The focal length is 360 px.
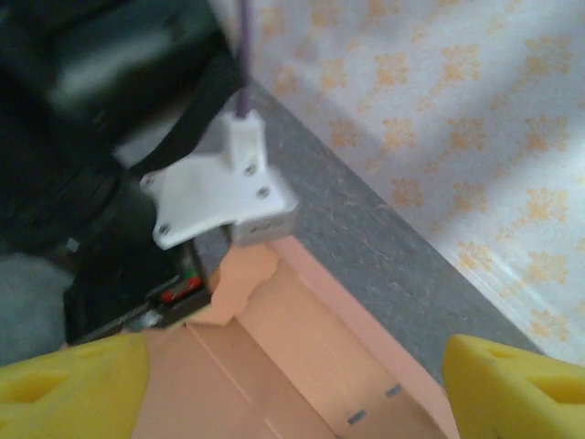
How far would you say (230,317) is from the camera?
0.970 feet

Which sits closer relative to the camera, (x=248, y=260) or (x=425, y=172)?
(x=248, y=260)

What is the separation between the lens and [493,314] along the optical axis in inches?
21.22

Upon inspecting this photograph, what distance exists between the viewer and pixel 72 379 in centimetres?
6.8

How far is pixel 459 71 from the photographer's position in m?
0.476

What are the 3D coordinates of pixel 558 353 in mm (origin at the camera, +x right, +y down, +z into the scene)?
(396, 206, 534)

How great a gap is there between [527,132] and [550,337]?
1.019ft

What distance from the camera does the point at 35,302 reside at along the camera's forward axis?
0.812ft

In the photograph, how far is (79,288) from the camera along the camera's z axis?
178 mm

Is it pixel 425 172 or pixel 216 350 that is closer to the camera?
pixel 216 350

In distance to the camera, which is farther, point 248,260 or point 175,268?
point 248,260

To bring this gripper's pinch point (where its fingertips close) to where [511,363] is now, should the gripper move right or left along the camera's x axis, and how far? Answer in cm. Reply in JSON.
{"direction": "right", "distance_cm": 4.4}

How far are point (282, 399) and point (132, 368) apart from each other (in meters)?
0.236

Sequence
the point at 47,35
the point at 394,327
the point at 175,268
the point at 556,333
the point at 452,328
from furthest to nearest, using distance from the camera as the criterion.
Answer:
the point at 556,333 > the point at 452,328 > the point at 394,327 > the point at 175,268 > the point at 47,35

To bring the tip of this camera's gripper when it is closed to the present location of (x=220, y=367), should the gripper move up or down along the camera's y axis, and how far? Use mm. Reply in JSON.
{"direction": "down", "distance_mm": 84}

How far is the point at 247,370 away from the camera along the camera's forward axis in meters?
0.291

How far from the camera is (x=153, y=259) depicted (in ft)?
0.590

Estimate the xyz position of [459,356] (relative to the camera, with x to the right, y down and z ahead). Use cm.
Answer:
(3.9, 3.4, 8.5)

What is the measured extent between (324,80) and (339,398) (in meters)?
0.475

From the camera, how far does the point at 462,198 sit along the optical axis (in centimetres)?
53.2

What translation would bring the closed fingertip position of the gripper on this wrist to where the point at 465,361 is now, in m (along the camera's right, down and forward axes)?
(0.039, -0.001, -0.011)

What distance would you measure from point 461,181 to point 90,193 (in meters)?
0.504

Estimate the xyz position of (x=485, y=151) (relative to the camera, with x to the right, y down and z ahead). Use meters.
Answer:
(0.263, -0.090, 0.493)

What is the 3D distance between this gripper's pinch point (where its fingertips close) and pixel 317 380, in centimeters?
22.0

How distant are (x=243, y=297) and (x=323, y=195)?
0.263 metres

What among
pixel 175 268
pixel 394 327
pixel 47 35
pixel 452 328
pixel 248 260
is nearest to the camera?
pixel 47 35

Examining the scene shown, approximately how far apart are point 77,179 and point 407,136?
1.621 feet
